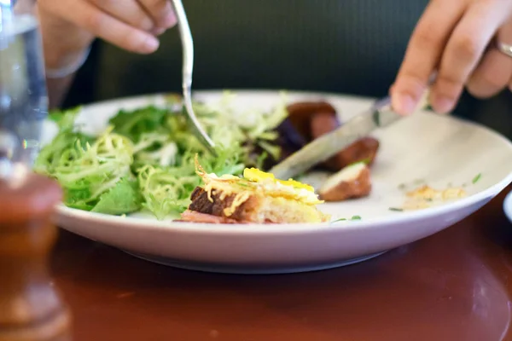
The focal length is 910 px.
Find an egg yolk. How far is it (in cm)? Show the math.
Position in the image: (266, 176)
Endpoints: (243, 171), (314, 189)
Apparent span = sqrt((314 - 243)**2 + (189 - 171)**2) = 73 px
Actual span ~ 3.6 cm
Depth = focal length * actual span / apparent span = 910 * 3.6 / 73 = 44.9 cm
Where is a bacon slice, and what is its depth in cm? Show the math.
Position in the image: (205, 218)
Endpoints: (181, 216), (246, 222)
Apparent span = sqrt((246 - 181)**2 + (222 - 216)**2) = 65 px
Actual span ~ 3.2 cm
Depth = focal length * actual span / apparent span = 910 * 3.2 / 65 = 44.8 cm
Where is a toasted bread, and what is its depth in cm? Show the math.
Position in the image: (254, 199)
Endpoints: (191, 195), (328, 216)
Apparent span = sqrt((328 - 191)**2 + (216 - 195)**2) = 139 px
Actual span ~ 6.7 cm
Depth = focal length * actual span / apparent span = 910 * 6.7 / 139 = 43.9 cm
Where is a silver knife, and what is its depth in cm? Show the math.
Position in the image: (339, 139)
Endpoints: (274, 175), (426, 95)
Apparent span = sqrt((426 - 274)**2 + (175 - 95)**2) = 172 px
Actual span ~ 10.9 cm
Depth = focal length * actual span / apparent span = 910 * 10.9 / 172 = 57.7 cm
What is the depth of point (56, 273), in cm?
45.5
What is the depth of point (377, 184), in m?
0.578
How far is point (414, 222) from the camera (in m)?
0.421
